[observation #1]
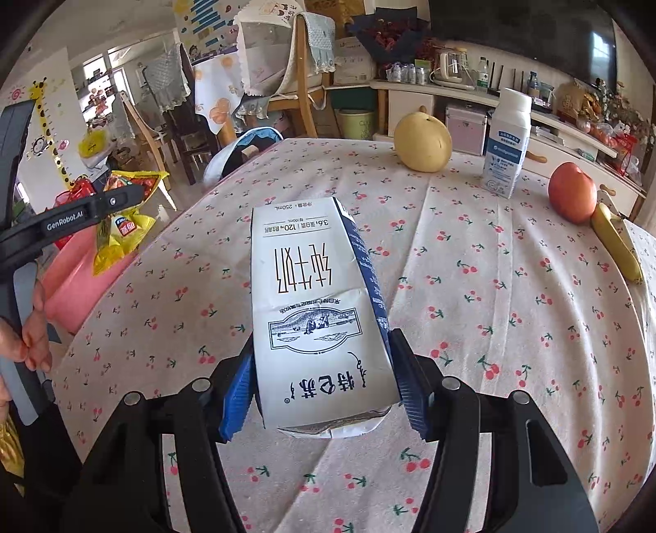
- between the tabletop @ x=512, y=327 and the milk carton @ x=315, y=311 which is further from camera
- the tabletop
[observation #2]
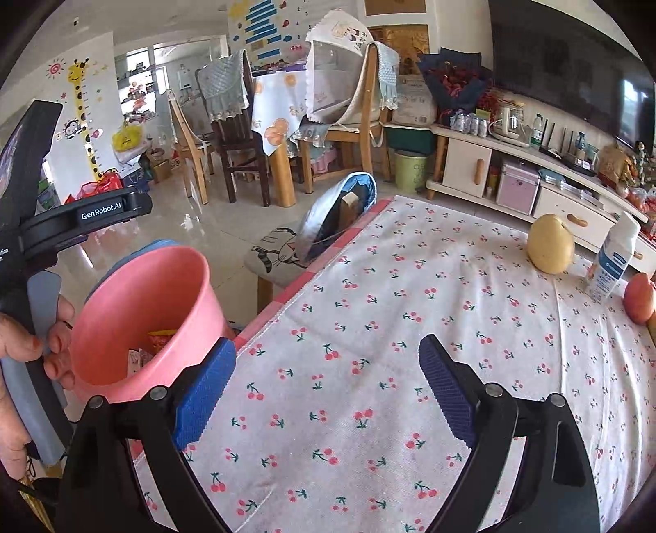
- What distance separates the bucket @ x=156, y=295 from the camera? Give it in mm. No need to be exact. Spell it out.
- three hundred one millimetres
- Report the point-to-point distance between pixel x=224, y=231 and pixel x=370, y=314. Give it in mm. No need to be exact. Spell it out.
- one thousand two hundred seventy-one millimetres
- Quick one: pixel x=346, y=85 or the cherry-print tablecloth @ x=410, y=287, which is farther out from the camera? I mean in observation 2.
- pixel x=346, y=85
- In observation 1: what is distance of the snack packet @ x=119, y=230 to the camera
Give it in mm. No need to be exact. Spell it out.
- one hundred forty-two millimetres
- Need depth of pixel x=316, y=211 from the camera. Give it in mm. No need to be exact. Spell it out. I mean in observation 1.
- one hundred forty-nine millimetres
